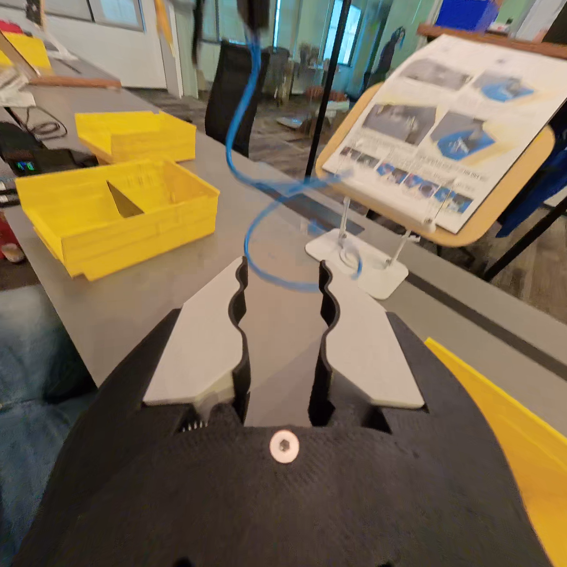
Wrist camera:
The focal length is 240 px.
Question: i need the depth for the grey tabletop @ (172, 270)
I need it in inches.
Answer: 18.4 in

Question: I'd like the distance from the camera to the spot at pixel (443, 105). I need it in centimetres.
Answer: 43.5 cm

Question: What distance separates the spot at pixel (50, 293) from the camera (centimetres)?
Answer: 38.8 cm

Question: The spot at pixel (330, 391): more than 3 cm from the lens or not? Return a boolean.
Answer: true

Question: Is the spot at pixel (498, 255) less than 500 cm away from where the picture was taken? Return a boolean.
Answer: true

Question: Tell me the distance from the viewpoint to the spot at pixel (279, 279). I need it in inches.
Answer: 19.7 in

